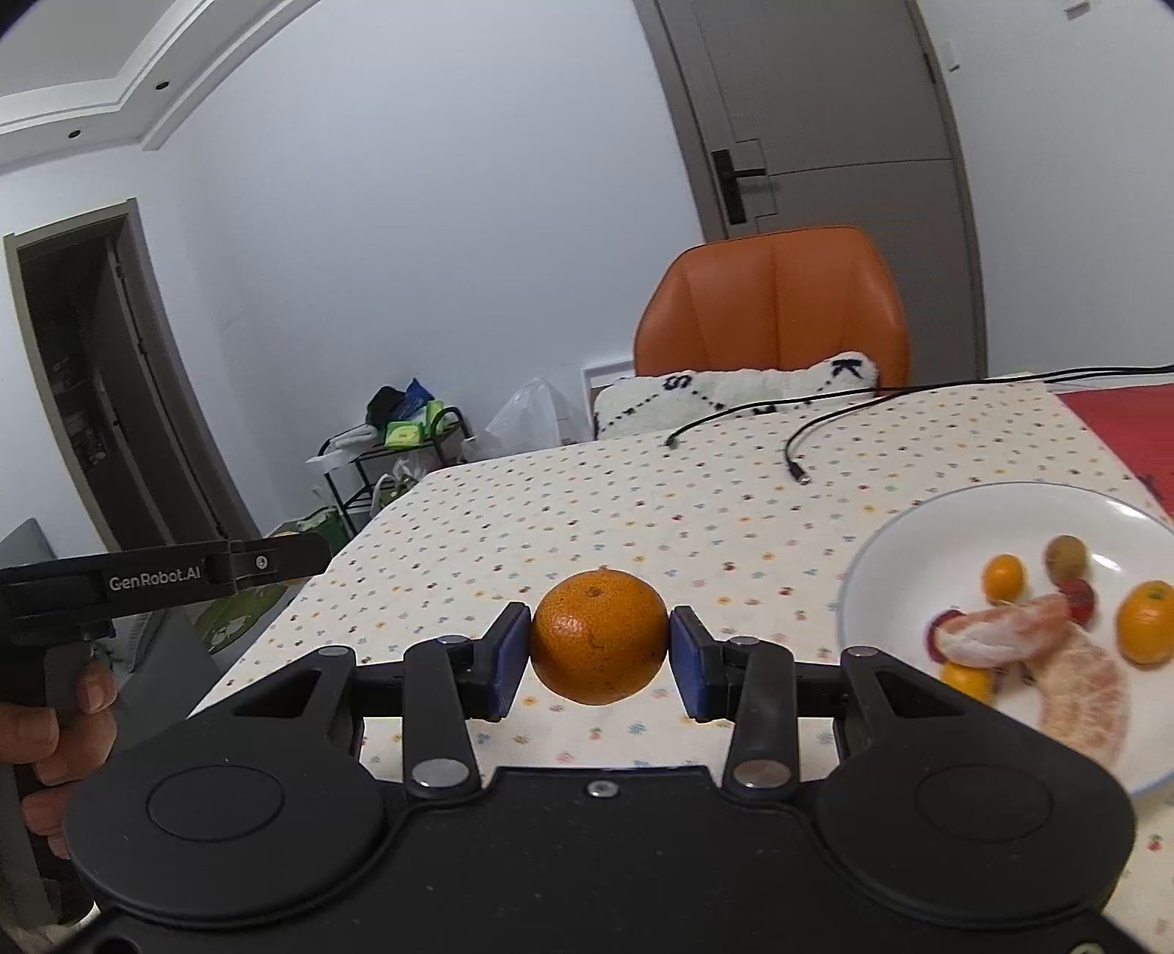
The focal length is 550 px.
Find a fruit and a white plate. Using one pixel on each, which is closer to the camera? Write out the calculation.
Fruit: at (601, 627), depth: about 12.3 cm
White plate: at (919, 568), depth: about 25.1 cm
Depths: 12.3 < 25.1
Closer to the camera: fruit
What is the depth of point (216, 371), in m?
2.241
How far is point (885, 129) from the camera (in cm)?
122.9
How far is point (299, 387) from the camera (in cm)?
218.0
